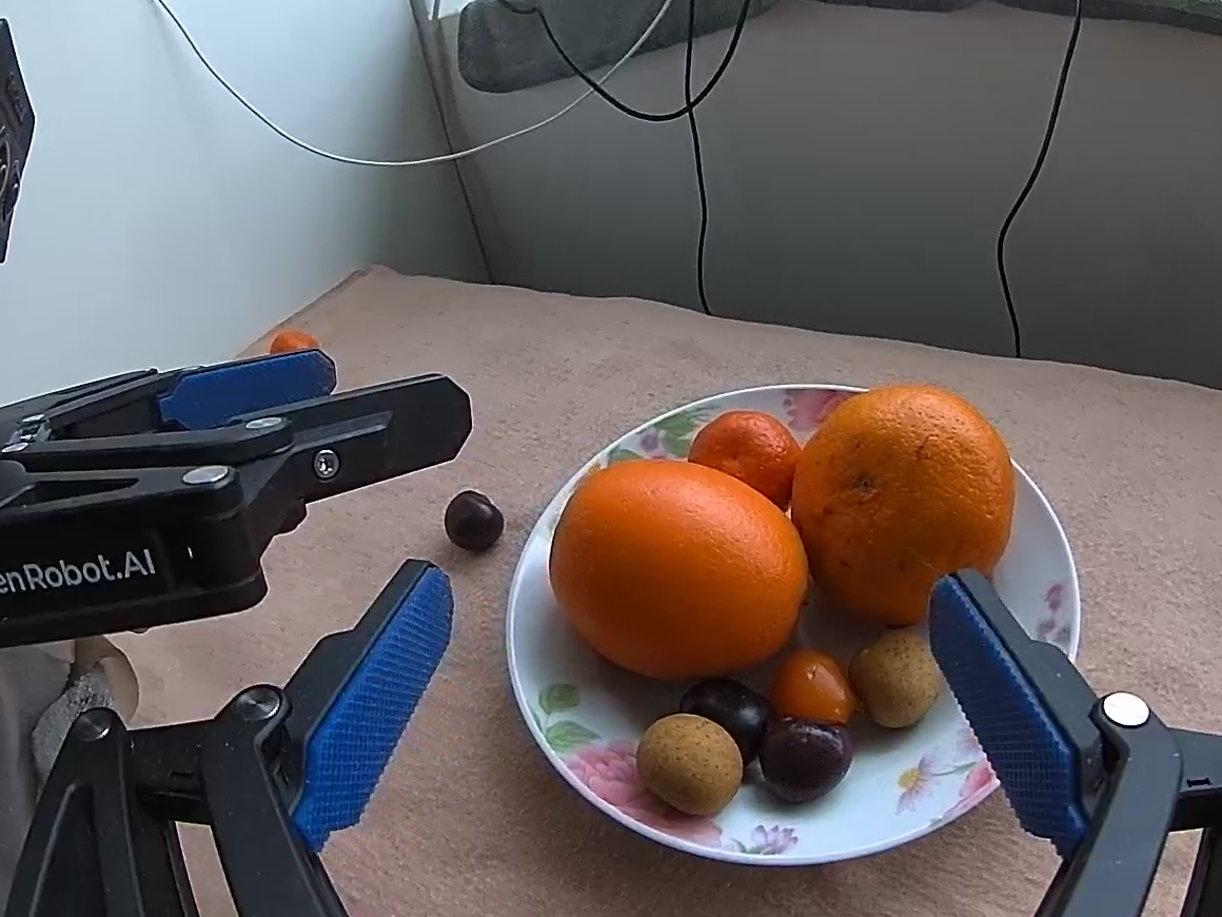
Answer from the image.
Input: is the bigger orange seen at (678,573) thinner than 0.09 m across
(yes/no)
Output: Yes
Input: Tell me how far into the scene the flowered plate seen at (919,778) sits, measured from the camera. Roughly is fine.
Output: I'd say 0.14 m.
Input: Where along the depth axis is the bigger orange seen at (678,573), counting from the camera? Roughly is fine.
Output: Roughly 0.16 m.
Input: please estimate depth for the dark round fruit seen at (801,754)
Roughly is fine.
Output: 0.14 m from the camera.
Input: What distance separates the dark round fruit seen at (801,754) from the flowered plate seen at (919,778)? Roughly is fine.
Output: I'd say 0.03 m.
